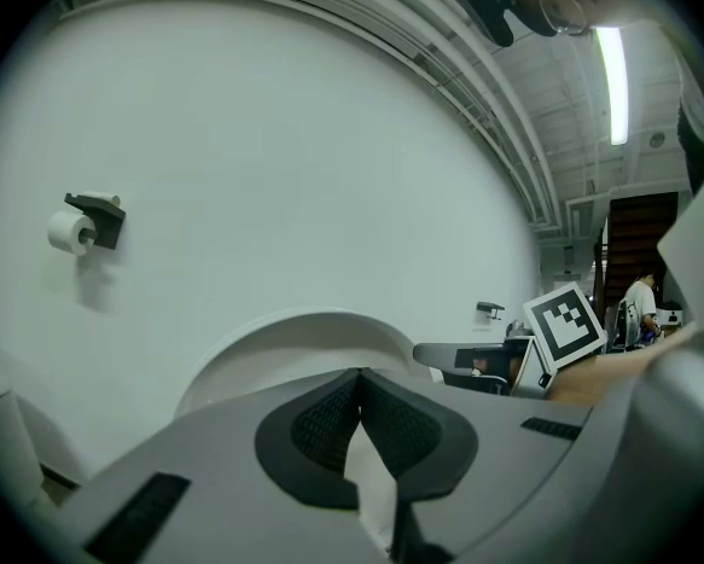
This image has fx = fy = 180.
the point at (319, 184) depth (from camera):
51.3 cm
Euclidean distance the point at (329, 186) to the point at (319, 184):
3.2 cm
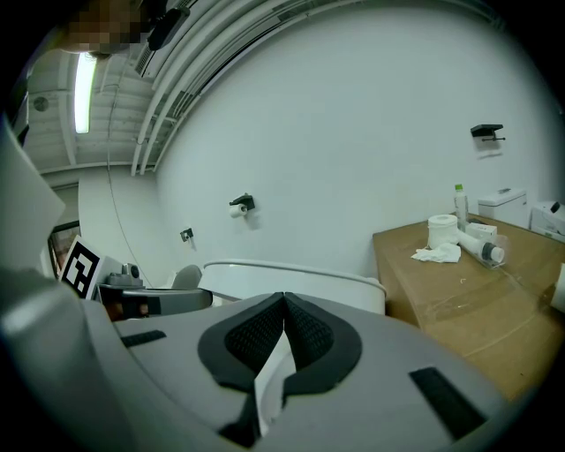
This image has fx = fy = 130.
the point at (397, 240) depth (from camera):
46.1 cm
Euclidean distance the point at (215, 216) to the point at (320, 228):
96.5 cm
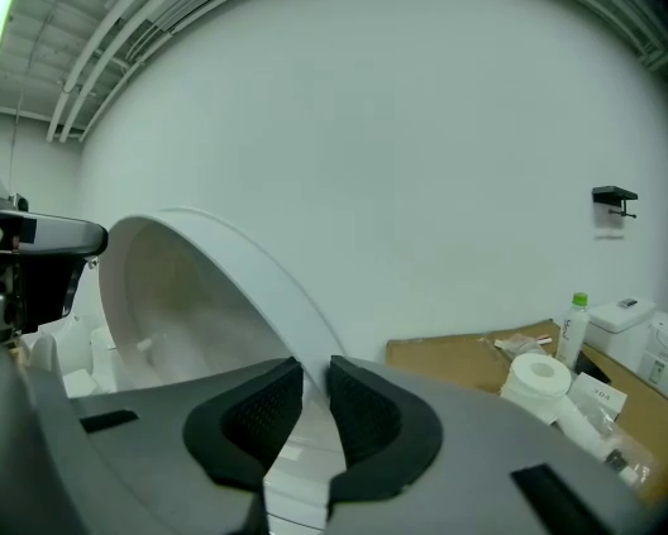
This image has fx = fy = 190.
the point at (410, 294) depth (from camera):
50.8 cm
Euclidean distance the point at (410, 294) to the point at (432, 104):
55.3 cm
